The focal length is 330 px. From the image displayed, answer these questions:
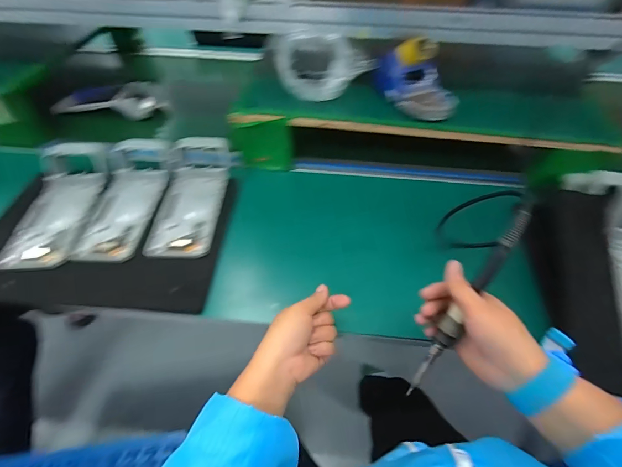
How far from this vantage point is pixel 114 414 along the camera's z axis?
0.98 metres

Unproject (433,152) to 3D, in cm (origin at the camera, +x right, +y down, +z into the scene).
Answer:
(28.5, -18.7, 76.1)

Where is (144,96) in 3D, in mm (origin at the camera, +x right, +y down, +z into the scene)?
(-372, -305, 728)

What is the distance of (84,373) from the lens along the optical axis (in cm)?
103.5

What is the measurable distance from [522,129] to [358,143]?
14.43 inches

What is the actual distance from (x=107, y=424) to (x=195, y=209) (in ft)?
2.83

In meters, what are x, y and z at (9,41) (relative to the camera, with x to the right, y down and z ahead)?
(-0.739, -0.469, 0.799)

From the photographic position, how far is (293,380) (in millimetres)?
307

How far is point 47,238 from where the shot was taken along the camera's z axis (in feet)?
1.55

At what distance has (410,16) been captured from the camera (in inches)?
23.82

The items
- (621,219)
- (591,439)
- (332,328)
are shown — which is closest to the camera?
(591,439)

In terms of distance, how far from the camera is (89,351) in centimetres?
105.8

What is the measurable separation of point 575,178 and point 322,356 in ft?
1.58

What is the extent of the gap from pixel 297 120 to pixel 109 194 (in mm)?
322

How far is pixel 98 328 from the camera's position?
1089 mm

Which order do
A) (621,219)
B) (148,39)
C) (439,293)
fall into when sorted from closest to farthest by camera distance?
(439,293) → (621,219) → (148,39)

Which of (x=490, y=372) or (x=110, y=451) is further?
(x=110, y=451)

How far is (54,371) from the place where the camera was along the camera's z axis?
3.113 feet

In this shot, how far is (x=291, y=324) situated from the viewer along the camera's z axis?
1.043ft

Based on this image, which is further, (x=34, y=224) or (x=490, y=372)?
(x=34, y=224)

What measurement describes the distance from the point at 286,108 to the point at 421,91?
0.752 feet

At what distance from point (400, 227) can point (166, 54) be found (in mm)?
823

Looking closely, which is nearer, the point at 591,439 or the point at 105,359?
the point at 591,439
